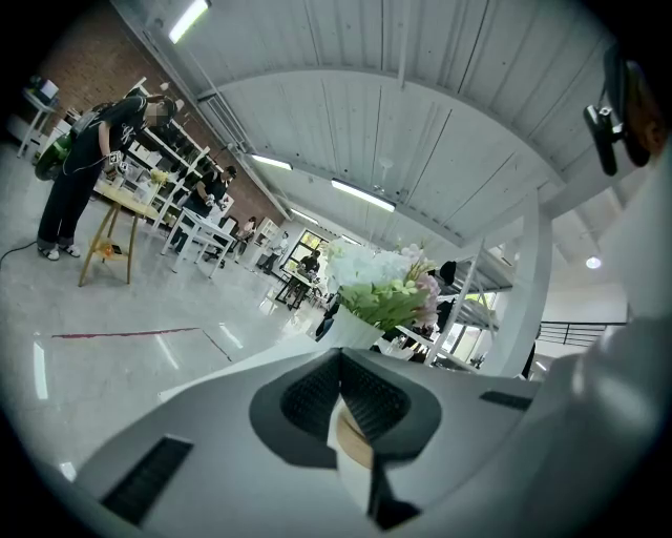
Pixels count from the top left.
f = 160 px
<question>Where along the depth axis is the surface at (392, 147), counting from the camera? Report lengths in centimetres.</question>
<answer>~170.9 centimetres.</answer>
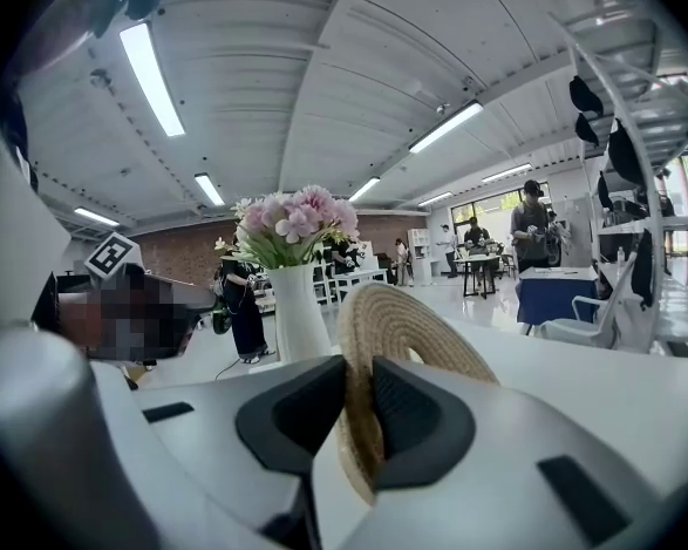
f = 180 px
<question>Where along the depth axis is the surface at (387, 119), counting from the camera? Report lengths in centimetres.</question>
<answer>~190.8 centimetres.</answer>
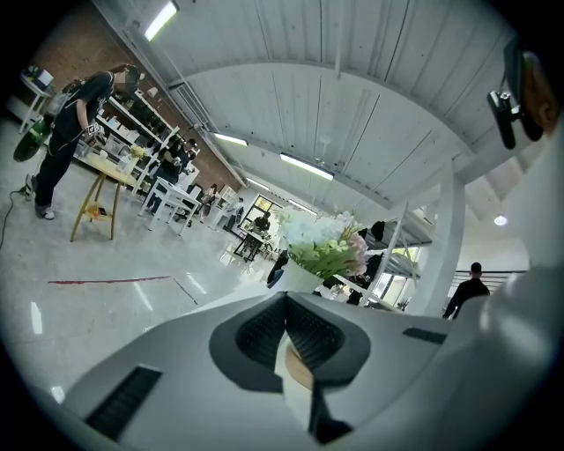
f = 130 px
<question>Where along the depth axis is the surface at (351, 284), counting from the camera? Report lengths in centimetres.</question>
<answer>~131.5 centimetres.</answer>
